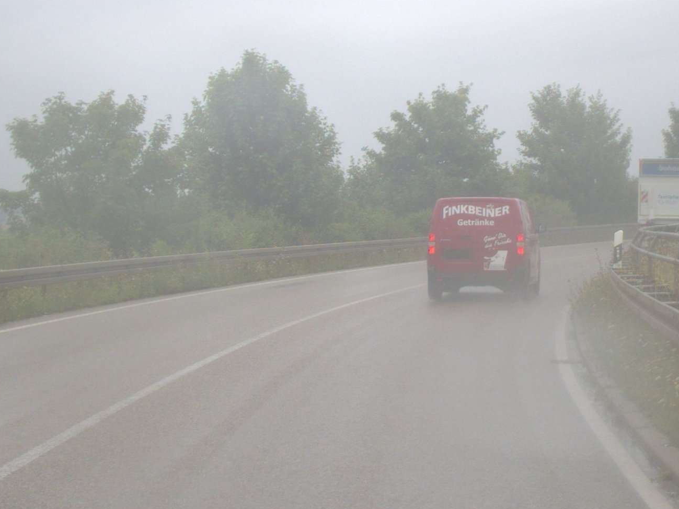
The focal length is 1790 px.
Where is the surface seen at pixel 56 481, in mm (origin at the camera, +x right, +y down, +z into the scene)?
(-1638, 1305, 10376)

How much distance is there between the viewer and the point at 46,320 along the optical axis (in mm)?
25873

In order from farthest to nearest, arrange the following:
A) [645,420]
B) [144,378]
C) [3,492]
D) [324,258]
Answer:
[324,258], [144,378], [645,420], [3,492]

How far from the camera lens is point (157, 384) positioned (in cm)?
1633

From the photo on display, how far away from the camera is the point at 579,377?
17.3 m

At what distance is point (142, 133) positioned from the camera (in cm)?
4385

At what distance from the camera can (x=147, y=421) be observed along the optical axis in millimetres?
13577

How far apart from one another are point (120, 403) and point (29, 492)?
16.0ft

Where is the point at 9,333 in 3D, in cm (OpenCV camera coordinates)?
(-428, 101, 2326)

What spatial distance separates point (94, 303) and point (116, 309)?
46.2 inches

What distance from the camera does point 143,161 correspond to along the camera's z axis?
4313 centimetres

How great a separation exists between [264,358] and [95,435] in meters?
6.68

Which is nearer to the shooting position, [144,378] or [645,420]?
[645,420]

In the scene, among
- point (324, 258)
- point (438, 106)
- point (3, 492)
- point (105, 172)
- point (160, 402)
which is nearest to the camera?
point (3, 492)

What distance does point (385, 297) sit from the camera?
33158 millimetres

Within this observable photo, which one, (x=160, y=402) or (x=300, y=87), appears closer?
(x=160, y=402)

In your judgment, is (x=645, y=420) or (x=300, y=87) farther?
(x=300, y=87)

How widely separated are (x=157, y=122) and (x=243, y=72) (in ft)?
42.5

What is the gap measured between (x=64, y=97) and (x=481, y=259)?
16401 mm

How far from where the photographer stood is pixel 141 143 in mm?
43121

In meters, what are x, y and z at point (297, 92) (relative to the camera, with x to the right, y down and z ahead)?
(-1.33, -5.14, 57.08)

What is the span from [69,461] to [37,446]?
0.74 metres

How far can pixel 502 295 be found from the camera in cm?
3184
